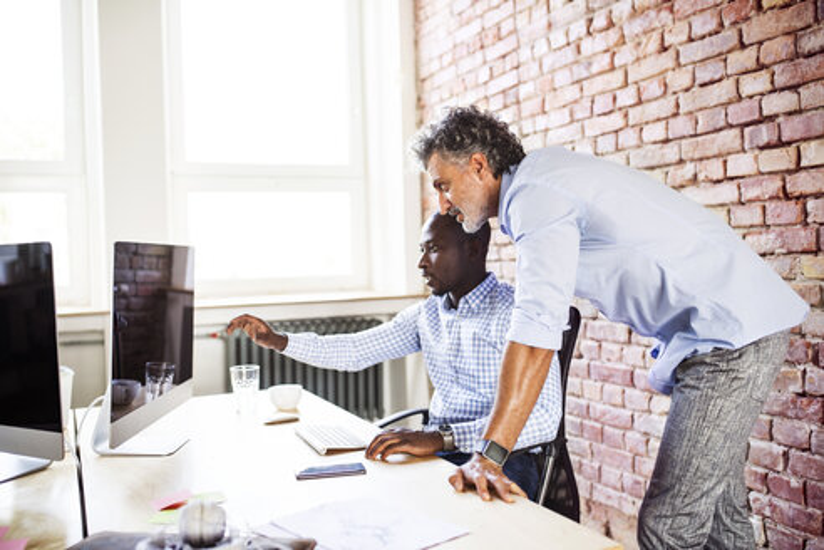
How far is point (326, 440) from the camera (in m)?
1.711
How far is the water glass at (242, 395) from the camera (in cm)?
205.1
